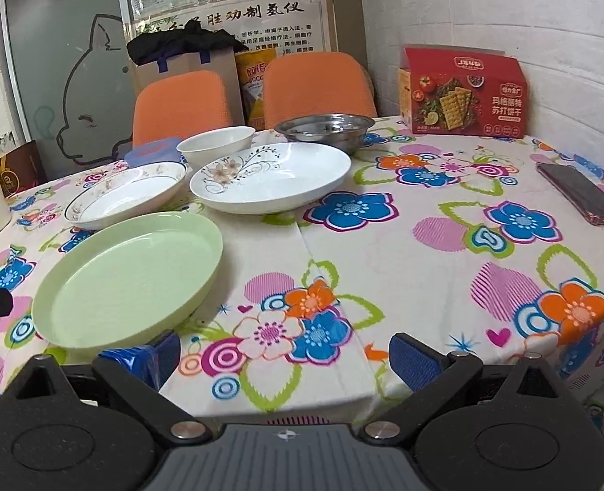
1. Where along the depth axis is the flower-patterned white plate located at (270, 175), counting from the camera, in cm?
around 41.6 centimetres
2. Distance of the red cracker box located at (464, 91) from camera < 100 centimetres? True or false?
true
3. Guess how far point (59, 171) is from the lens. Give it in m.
around 1.491 metres
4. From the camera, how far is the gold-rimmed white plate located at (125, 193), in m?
around 0.429 metres
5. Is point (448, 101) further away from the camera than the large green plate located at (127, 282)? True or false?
true
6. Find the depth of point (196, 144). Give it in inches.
around 18.9 inches
